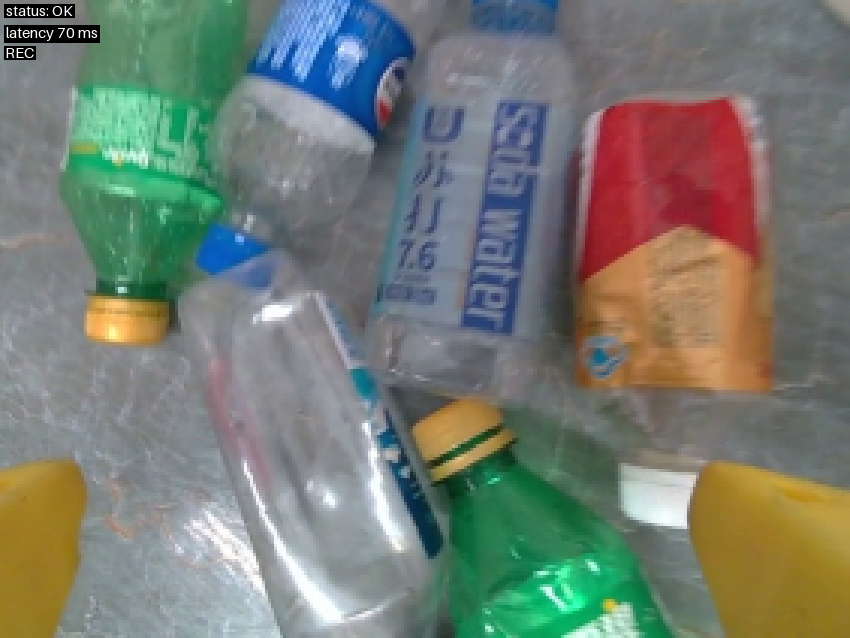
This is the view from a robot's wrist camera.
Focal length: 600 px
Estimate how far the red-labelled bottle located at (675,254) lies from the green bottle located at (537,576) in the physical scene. about 0.101m
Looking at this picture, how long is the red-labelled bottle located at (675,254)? about 0.133m
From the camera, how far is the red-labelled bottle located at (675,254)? about 0.177m
